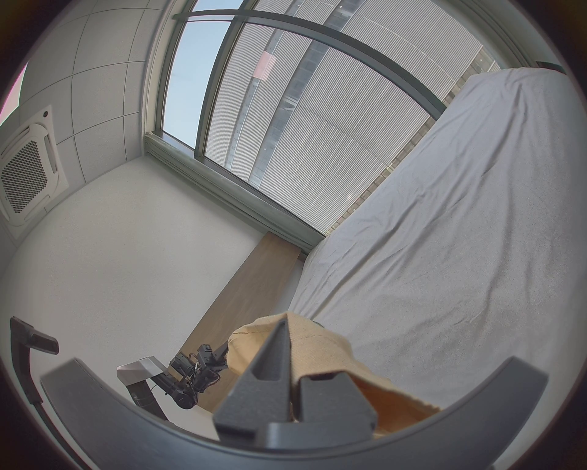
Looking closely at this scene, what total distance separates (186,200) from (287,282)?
4.340 ft

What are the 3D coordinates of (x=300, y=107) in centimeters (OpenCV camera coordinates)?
(5.5, -94.4, 98.0)

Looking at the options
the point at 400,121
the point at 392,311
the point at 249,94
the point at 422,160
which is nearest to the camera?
the point at 392,311

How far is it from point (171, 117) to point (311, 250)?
7.583 feet

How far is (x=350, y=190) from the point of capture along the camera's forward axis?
122.5 centimetres

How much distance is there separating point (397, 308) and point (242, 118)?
5.323 feet

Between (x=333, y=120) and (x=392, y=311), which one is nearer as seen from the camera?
(x=392, y=311)

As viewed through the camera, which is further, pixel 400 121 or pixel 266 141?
pixel 266 141

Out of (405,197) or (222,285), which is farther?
(222,285)

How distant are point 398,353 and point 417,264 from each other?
241 millimetres

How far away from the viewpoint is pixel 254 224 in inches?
63.04

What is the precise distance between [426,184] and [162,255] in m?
1.697

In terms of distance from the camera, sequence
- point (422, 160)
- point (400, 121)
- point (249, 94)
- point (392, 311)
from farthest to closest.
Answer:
point (249, 94) → point (400, 121) → point (422, 160) → point (392, 311)

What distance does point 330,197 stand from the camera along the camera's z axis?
132.5cm

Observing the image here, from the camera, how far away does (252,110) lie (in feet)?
3.577

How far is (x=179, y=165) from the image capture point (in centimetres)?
140.8

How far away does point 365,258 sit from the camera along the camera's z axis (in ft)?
2.120

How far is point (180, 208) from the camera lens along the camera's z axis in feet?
4.487

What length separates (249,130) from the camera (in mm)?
1206

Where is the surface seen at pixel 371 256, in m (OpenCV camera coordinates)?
(0.321, 0.087, 0.609)

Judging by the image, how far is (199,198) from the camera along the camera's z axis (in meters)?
1.548

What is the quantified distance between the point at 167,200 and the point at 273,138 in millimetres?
1219

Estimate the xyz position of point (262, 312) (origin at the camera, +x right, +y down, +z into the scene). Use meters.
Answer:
(-0.228, 0.563, 1.084)
